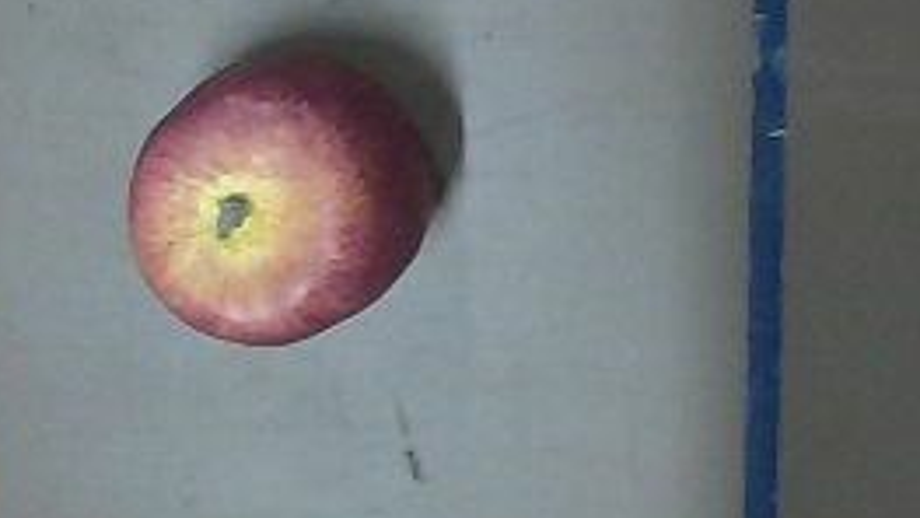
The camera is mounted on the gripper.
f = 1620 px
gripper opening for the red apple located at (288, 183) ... 8.0 centimeters
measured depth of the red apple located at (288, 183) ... 40.7 centimeters
